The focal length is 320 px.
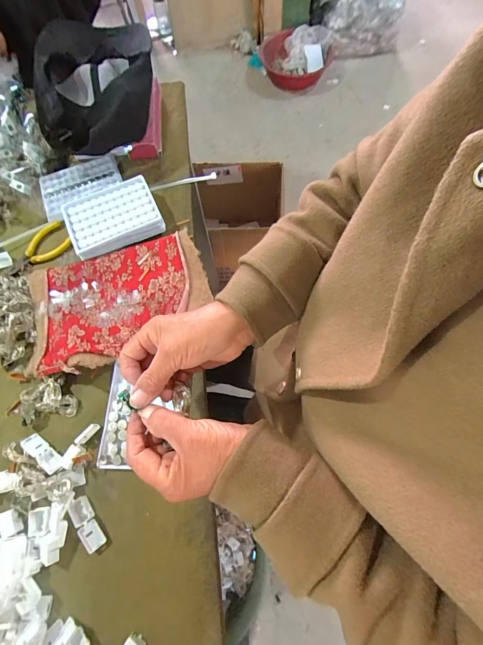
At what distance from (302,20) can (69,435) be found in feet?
6.527

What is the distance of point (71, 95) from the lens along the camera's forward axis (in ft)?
1.666

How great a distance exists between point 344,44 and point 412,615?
2.032 m

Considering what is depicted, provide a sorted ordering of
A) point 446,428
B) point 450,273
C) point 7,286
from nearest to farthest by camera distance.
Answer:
point 450,273
point 446,428
point 7,286

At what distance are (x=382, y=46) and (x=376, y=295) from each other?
6.300 ft

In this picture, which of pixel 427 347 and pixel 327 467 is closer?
pixel 427 347

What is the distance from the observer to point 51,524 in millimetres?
341

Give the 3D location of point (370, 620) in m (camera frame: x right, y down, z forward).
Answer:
(0.087, 0.202, 0.217)

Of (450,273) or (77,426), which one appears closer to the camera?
(450,273)

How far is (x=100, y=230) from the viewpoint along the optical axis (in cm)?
45.5

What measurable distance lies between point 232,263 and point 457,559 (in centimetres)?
101.0

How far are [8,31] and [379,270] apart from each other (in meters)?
0.930

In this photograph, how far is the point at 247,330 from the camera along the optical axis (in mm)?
298

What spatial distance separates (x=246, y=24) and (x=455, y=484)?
87.56 inches

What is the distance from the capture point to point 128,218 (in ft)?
1.506

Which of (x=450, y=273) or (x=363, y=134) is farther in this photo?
(x=363, y=134)

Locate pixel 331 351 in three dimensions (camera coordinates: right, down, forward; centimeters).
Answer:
(7.3, 2.4, 26.0)

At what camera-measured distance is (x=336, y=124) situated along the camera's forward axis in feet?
4.972

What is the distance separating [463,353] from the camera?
6.10 inches

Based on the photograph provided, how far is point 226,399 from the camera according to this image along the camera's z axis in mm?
640

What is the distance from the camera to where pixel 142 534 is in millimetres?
344

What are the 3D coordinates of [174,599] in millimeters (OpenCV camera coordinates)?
(-68, 278, 321)

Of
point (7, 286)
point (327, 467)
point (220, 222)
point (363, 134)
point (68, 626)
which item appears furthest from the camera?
point (363, 134)
